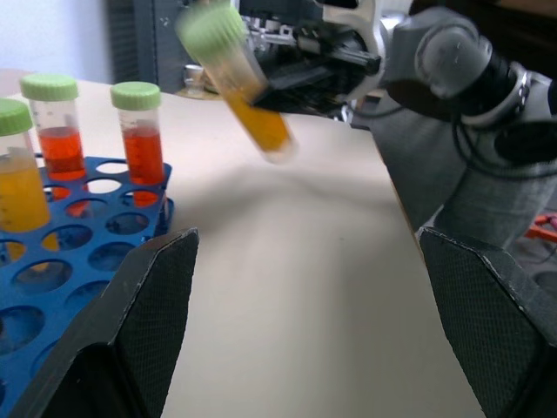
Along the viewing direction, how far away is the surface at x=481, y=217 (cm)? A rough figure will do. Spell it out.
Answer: sixty-eight centimetres
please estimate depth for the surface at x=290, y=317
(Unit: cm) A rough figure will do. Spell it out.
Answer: twenty-four centimetres
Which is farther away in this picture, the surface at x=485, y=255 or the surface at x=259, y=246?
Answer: the surface at x=259, y=246
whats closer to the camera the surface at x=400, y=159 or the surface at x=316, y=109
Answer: the surface at x=316, y=109
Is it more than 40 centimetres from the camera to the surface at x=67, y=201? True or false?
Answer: false
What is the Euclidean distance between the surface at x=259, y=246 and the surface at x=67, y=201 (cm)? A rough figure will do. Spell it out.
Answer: fifteen centimetres
